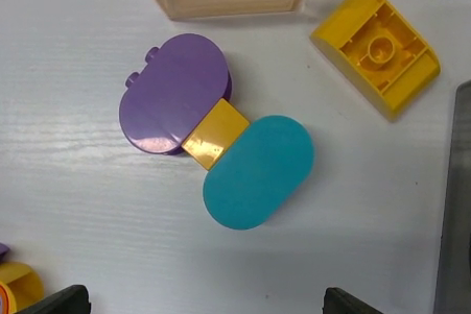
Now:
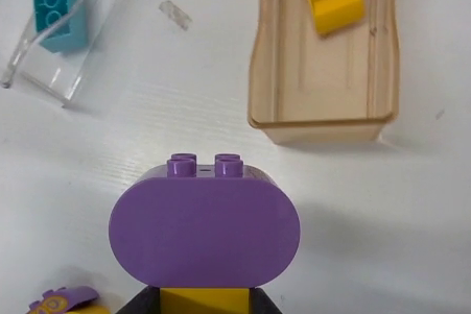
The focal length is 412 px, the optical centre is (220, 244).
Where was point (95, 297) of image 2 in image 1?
[4, 252]
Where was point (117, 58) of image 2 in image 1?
out of view
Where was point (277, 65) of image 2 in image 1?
out of view
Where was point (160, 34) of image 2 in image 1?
out of view
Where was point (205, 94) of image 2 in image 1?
out of view
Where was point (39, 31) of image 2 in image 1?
out of view
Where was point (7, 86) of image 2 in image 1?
out of view
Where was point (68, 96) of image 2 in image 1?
out of view
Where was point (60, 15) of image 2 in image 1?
out of view
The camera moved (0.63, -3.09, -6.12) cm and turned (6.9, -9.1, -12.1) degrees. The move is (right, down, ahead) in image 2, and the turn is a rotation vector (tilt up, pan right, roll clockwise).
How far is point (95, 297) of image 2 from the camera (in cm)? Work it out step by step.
Same point in image 1: (4, 252)
Lens distortion: small
With the camera's turn undone = (4, 252) rotated by (-6.9, 9.1, 12.1) degrees = (79, 263)
Shift in y = 263 - 297 = -34 px
Pixels from centre = 263 - 244 = 19 px
Depth = (focal length * move down - pixels from centre * move ahead) / shift = (412 * (-3.09) - 19 * (-6.12)) / (-34) = (-1273.08 - (-116.28)) / (-34) = -1156.8 / (-34) = 34.0 cm
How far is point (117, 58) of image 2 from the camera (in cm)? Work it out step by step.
Same point in image 1: out of view, so can't triangulate
Depth ~ 32.4 cm
